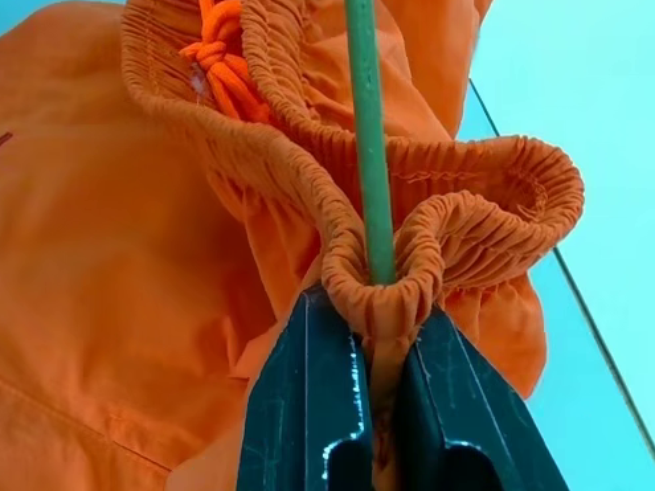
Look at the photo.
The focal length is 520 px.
**Question:** Depth-wise, which is further back, the surface at (134, 70) or the surface at (246, 168)?
**Answer:** the surface at (134, 70)

**Question:** how far is the surface at (323, 7) from the surface at (134, 70) in real life
**Answer:** 2.2 inches

**Question:** Is the surface at (249, 133) nearer the camera than the surface at (244, 201), or is it the reverse?
**Answer:** the surface at (249, 133)

**Question:** Is the camera closer to the surface at (323, 7) than to the surface at (326, 363)?
**Answer:** no

**Question:** Estimate, in the real 3D scene, the distance from the surface at (244, 201) to the surface at (246, 168).
**Answer:** 0.6 inches

**Question:** For this image, determine the depth of the surface at (16, 335).
**Answer:** 6.6 inches

**Question:** distance from the surface at (326, 363) to the surface at (16, 335)?
**Answer:** 5.6 inches

